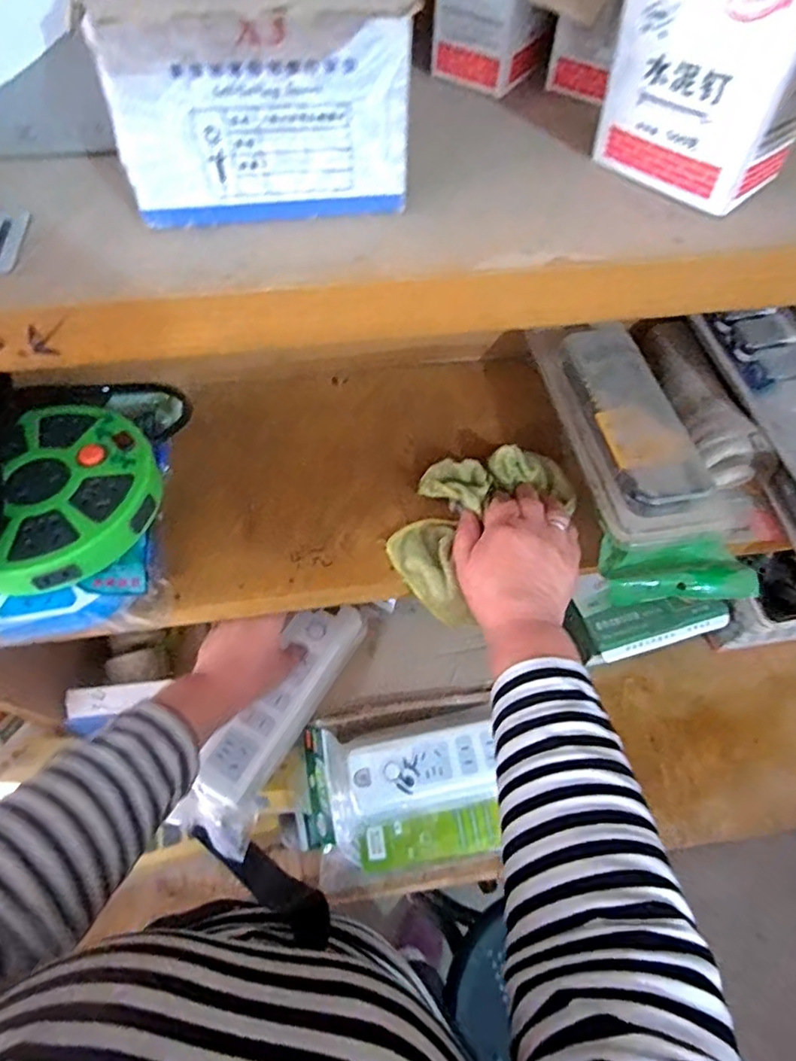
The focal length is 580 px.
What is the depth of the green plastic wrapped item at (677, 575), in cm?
43.9
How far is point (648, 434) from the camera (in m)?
0.44
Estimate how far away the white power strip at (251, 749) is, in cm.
52.8
